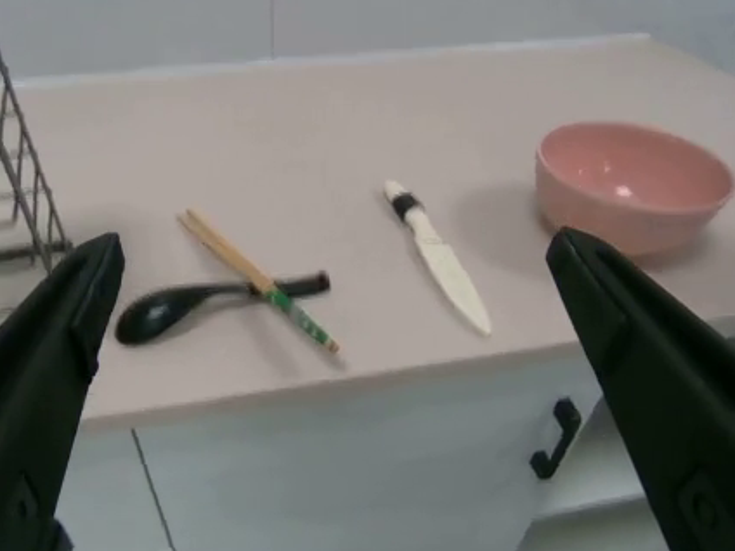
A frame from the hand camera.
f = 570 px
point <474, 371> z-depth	41 cm
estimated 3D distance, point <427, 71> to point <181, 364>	61 cm
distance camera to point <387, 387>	40 cm
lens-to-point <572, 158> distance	55 cm
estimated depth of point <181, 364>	38 cm
